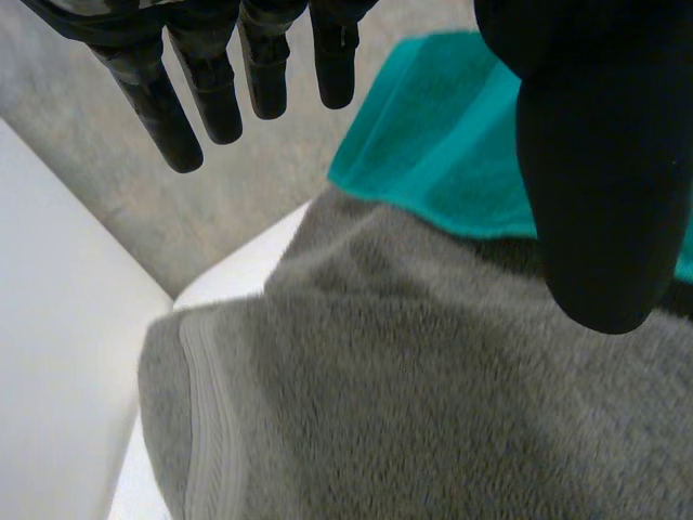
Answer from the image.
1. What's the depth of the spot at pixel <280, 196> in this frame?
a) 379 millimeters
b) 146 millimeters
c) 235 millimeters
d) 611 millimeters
d
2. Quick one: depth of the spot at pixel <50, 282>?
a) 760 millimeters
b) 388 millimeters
b
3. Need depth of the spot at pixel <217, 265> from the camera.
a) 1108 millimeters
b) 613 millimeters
b
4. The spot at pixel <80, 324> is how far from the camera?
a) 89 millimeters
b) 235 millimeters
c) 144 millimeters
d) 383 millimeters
d
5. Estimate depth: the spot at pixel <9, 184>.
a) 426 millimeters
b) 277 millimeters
a
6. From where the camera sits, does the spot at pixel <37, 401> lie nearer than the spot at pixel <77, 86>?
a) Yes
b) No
a
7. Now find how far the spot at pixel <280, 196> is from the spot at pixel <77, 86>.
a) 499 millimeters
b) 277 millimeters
b
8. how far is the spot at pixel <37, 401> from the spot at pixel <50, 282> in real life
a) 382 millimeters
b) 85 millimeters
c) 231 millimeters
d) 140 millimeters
d
